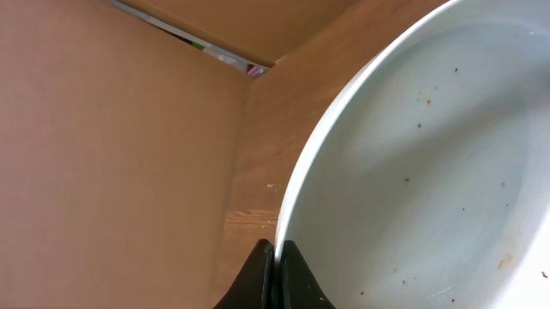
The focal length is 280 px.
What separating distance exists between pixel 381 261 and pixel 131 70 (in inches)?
27.89

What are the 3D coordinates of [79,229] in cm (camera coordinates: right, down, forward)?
(-39.8, 15.1, 56.0)

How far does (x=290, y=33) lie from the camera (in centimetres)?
64.6

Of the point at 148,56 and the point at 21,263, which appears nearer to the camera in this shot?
the point at 21,263

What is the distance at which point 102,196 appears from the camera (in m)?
0.590

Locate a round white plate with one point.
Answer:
[430,172]

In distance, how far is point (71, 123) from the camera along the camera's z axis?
0.582m

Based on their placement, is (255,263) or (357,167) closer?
(255,263)

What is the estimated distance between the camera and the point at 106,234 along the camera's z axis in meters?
0.584

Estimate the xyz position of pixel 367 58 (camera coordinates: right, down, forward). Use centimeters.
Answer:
(14.6, -15.4, 44.4)

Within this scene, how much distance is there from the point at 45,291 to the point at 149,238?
7.67 inches

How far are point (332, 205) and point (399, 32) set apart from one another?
1.280 feet

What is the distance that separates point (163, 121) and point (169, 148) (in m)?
0.069

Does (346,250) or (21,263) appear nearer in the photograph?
(346,250)

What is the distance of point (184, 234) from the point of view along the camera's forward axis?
0.663 metres

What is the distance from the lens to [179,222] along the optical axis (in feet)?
2.171

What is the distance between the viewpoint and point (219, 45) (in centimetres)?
74.7

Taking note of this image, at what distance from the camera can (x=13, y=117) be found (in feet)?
1.755
